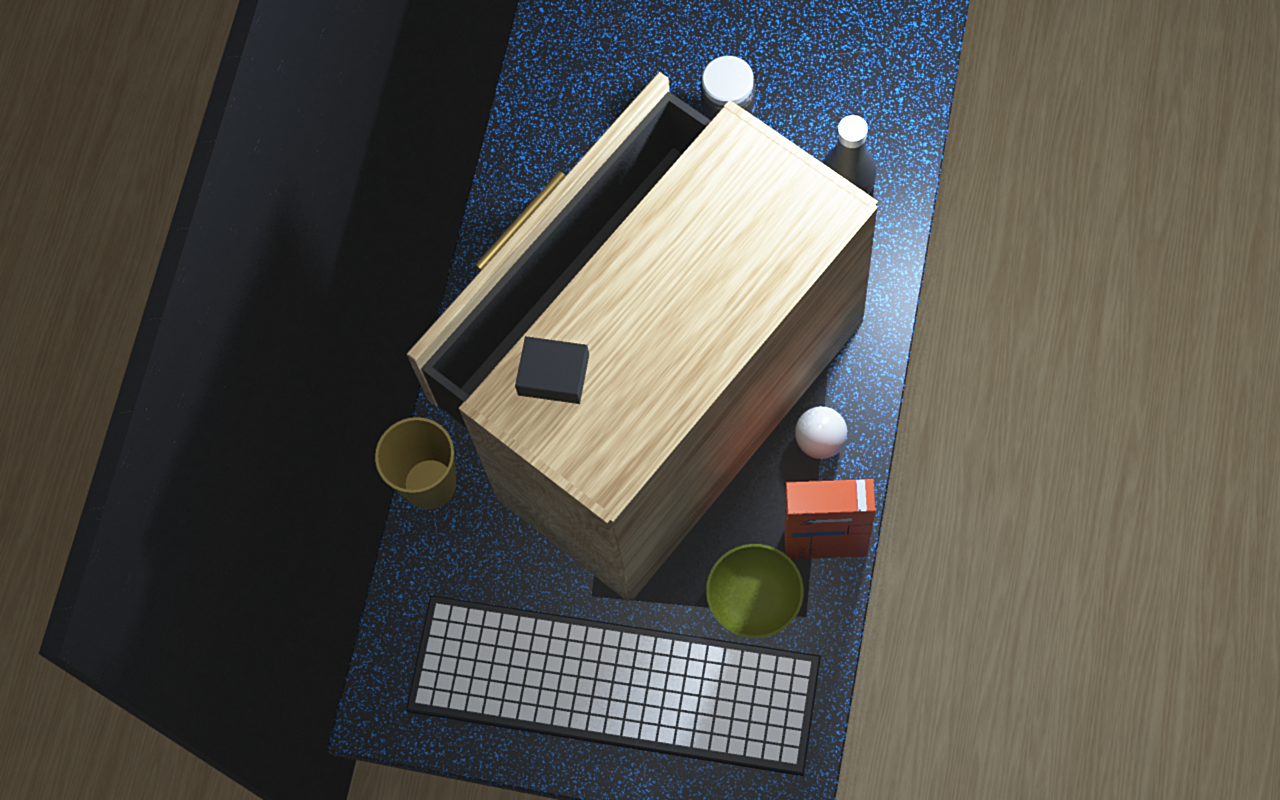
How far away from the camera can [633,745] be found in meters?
2.117

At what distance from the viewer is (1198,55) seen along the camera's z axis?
3411 millimetres

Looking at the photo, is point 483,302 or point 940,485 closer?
point 483,302

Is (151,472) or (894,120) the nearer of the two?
(151,472)

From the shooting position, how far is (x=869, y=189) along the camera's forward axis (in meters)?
2.204

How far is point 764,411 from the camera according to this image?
214.7cm

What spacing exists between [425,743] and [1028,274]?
1.554 metres

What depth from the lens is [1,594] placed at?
10.507 ft

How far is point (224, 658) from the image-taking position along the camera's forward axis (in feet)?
7.653

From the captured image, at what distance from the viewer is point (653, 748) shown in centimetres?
211.5

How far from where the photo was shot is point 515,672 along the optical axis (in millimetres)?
2148

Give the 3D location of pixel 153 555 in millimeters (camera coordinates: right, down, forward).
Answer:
(-501, 160, 2040)

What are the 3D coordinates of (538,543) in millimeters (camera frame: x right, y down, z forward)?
(-113, 160, 2215)

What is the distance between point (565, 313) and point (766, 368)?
218mm

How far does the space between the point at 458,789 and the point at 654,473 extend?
1.285 m

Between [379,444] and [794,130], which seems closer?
[379,444]

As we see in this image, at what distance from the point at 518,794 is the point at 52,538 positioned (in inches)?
34.62
